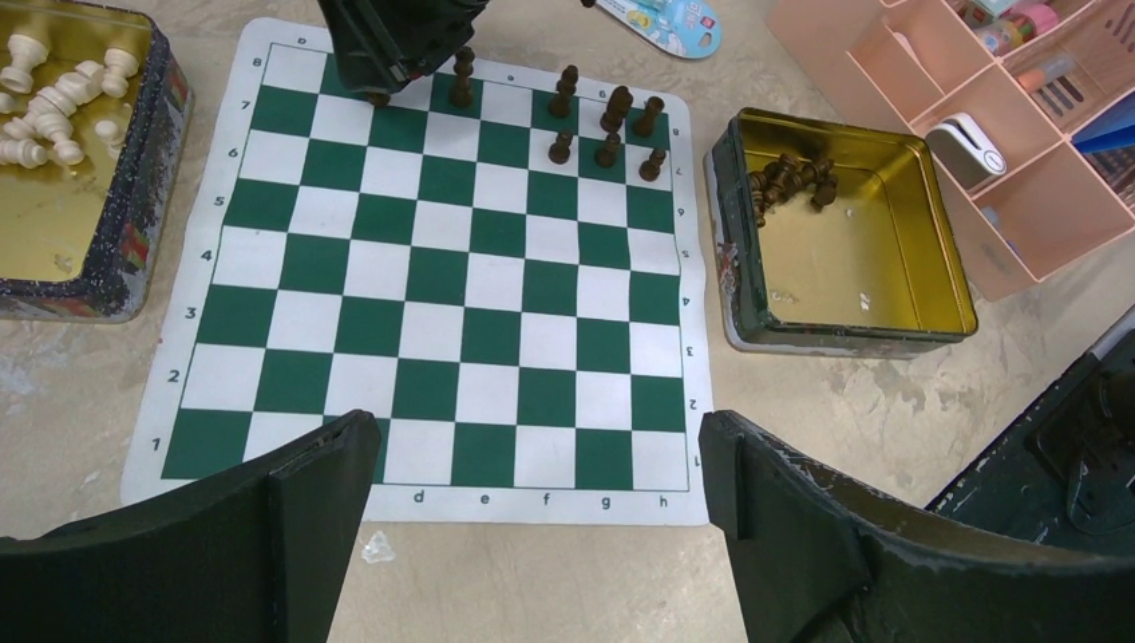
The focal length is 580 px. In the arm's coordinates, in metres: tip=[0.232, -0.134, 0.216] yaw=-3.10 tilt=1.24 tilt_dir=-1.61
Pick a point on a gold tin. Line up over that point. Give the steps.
Gold tin: pixel (841, 277)
Where the gripper would land: (482, 504)
Offset right in the image ≈ 0.269 m
Offset up in the image ≈ 0.176 m
Image right, in the arm's axes = (cos(yaw), sin(yaw)) = (cos(-3.10), sin(-3.10)) = (-0.999, -0.042)
Image up, in the arm's axes = (-sin(yaw), cos(yaw)) = (0.042, -0.999)
Move = offset right × image right + offset up × image up = 0.269 × (-0.999, -0.042) + 0.176 × (0.042, -0.999) = (-0.261, -0.187) m
New position = tip + move = (0.232, -0.134) + (-0.261, -0.187) = (-0.029, -0.321) m
Distance to move = √((-0.261)² + (-0.187)²) = 0.321 m
Lined up already (within 0.02 m)? 0.321 ≥ 0.02, so no
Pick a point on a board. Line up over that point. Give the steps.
Board: pixel (443, 281)
Where the gripper would land: (482, 504)
Offset right in the image ≈ -0.033 m
Offset up in the image ≈ 0.137 m
Image right, in the arm's axes = (cos(yaw), sin(yaw)) = (cos(-3.10), sin(-3.10)) = (-0.999, -0.042)
Image up, in the arm's axes = (-sin(yaw), cos(yaw)) = (0.042, -0.999)
Move = offset right × image right + offset up × image up = -0.033 × (-0.999, -0.042) + 0.137 × (0.042, -0.999) = (0.039, -0.135) m
New position = tip + move = (0.232, -0.134) + (0.039, -0.135) = (0.271, -0.269) m
Distance to move = √(0.039² + (-0.135)²) = 0.141 m
Lined up already (within 0.02 m)? 0.141 ≥ 0.02, so no
